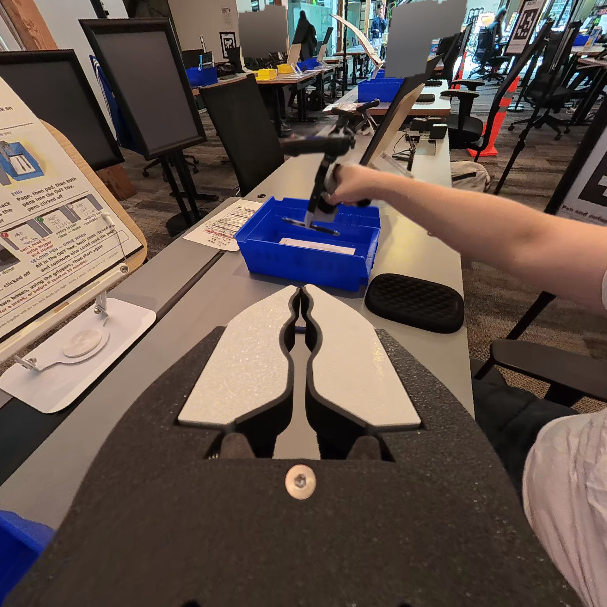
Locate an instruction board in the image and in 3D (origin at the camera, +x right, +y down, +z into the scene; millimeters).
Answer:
(49, 210), at (-354, -130, 355)

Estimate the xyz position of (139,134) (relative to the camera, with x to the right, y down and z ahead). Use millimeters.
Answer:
(-507, -523, 786)

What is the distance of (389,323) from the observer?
49.0 cm

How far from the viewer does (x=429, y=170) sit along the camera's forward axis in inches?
43.04

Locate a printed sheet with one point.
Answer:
(226, 226)

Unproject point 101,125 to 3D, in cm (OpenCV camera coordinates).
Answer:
(-71.0, -62.6, 89.3)

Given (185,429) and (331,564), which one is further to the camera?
(185,429)

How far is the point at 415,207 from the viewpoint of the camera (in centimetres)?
39.6

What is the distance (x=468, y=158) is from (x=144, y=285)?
11.899ft

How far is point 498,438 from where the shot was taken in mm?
484

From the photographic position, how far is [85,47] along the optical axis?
365.0 cm

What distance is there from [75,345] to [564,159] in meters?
4.344

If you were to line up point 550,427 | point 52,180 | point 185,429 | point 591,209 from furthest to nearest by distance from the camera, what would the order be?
1. point 591,209
2. point 550,427
3. point 52,180
4. point 185,429

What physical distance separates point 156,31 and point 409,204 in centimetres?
91.3

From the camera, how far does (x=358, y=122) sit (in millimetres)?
1487

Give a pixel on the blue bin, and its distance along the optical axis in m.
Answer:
(305,259), 0.522 m

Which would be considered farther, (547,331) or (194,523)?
(547,331)

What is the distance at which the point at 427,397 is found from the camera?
0.071 m

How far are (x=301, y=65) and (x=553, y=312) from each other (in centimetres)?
496.0

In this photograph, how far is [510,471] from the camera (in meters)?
0.441
